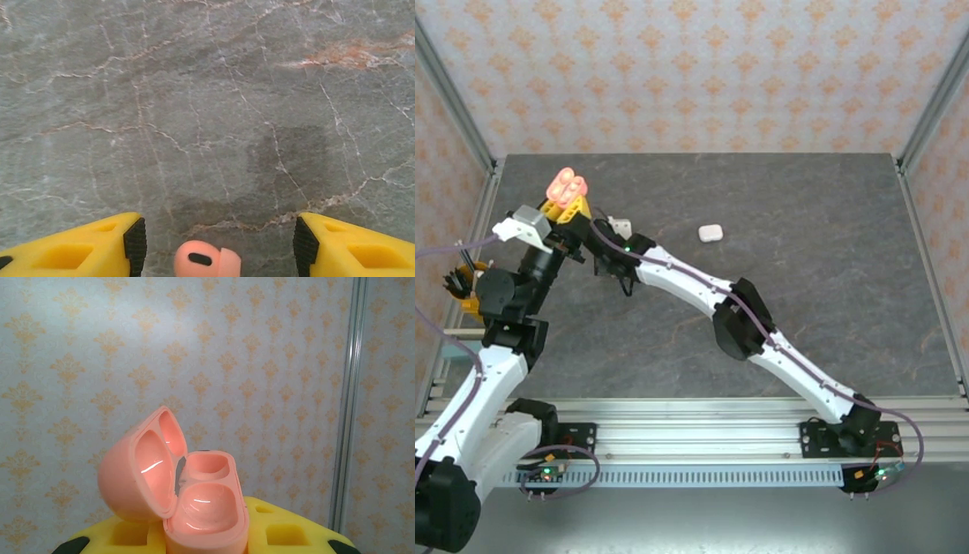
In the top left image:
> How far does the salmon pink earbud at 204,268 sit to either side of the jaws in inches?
left 0.2
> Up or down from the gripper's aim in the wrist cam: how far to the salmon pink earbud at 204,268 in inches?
down 0.4
